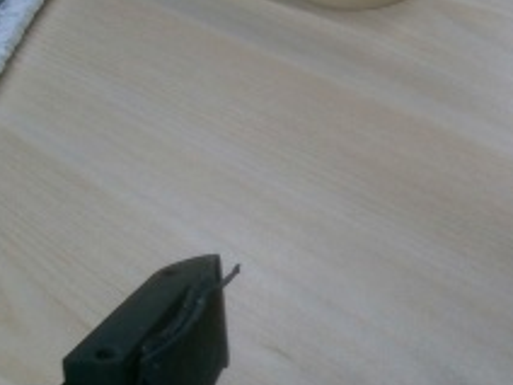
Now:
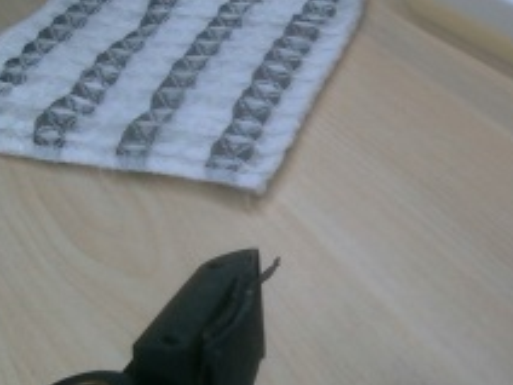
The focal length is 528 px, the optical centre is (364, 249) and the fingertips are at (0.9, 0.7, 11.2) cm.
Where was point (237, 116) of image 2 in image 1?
out of view
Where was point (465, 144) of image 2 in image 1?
[166, 40]
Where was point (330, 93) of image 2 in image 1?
[41, 24]
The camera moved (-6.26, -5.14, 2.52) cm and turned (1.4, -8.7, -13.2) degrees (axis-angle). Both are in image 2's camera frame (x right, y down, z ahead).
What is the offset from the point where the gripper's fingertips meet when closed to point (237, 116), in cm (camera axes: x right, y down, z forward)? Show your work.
Same point in image 1: out of view, so can't triangulate
Estimated depth ≈ 19.9 cm
Right of the camera = (x − centre x) × depth ÷ focal length = (237 − 364) × 19.9 ÷ 528 = -4.8 cm
Down from the camera = (y − centre y) × depth ÷ focal length = (116 − 249) × 19.9 ÷ 528 = -5.0 cm
From the fingertips = (right, down, depth) − fingertips = (-4.8, -5.0, 19.9) − (0.9, 0.7, 11.2) = (-5.7, -5.7, 8.7) cm
Between the fingers? no
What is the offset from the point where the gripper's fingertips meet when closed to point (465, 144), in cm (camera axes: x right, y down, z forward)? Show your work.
Same point in image 1: (166, 40)
Lens distortion: small
Corrected for the turn = (166, 40) rotated by (-1.4, 8.7, 13.2) degrees = (302, 33)
Disparity in x = 302 − 465 = -163 px
Pixels from centre = 302 − 364 = -62 px
Depth = (focal length × move right − pixels from centre × move ahead) ÷ disparity = (528 × (-6.26) − (-62) × 2.52) ÷ (-163) = (-3305.28 − (-156.24)) ÷ (-163) = -3149.04 ÷ (-163) = 19.3 cm
Right of the camera = (x − centre x) × depth ÷ focal length = (465 − 364) × 19.3 ÷ 528 = 3.7 cm
Down from the camera = (y − centre y) × depth ÷ focal length = (144 − 249) × 19.3 ÷ 528 = -3.8 cm
From the fingertips = (right, down, depth) − fingertips = (3.7, -3.8, 19.3) − (0.9, 0.7, 11.2) = (2.8, -4.5, 8.1) cm
Between the fingers? no
